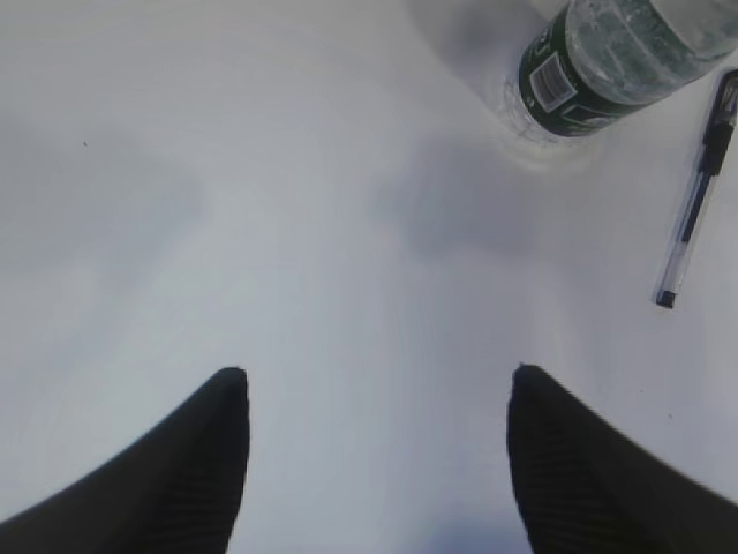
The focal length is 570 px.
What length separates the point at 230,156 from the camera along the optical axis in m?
0.301

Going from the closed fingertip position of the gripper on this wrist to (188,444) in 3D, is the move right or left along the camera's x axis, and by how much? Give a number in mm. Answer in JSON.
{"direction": "left", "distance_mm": 30}

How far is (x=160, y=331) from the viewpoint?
29.3cm

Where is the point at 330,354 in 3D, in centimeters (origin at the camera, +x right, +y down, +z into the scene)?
(-2.1, 5.2, 30.3)

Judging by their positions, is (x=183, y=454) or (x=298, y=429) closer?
(x=183, y=454)

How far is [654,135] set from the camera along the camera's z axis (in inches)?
13.08

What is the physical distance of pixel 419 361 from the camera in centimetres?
30.9

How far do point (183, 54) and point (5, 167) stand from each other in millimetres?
106

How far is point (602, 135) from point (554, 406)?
0.885ft

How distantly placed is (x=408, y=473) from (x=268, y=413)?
8.2cm

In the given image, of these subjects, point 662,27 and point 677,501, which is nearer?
point 677,501

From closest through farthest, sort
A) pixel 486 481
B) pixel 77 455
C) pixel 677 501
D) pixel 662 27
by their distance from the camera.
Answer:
pixel 677 501, pixel 662 27, pixel 77 455, pixel 486 481

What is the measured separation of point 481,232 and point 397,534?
16.8 cm

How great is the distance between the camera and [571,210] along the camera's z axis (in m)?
0.324

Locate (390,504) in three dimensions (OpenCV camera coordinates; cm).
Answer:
(1.1, 13.1, 30.3)

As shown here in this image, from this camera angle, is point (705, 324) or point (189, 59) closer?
point (189, 59)

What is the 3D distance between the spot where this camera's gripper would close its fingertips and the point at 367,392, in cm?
18.8

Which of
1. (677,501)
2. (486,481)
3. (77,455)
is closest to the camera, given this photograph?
(677,501)

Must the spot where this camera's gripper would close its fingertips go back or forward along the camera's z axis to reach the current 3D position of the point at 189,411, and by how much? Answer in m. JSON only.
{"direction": "back", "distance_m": 0.023}

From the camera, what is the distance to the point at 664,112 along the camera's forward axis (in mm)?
333

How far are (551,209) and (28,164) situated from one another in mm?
278

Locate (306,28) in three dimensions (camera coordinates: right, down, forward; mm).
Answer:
(-34, -124, 309)

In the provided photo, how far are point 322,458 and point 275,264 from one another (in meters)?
0.105

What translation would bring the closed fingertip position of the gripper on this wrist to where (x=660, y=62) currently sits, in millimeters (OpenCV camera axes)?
(105, -104, 91)

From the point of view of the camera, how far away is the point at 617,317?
0.325 meters

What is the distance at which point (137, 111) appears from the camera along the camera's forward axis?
0.970 ft

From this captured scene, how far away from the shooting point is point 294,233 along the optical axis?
303 millimetres
